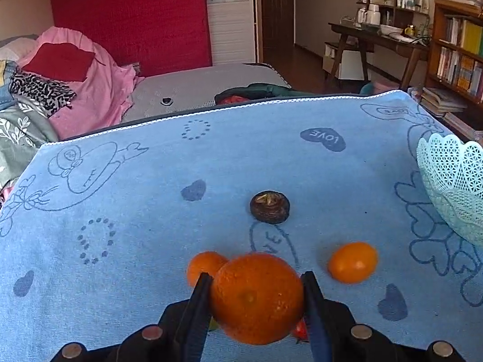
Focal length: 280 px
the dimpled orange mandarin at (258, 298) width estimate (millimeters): 35
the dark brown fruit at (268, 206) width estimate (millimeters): 41
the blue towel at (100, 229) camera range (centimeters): 28.3
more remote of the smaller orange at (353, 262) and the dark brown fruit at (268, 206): dark brown fruit
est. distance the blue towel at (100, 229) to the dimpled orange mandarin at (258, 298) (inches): 10.2
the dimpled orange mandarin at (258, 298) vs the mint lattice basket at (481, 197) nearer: dimpled orange mandarin
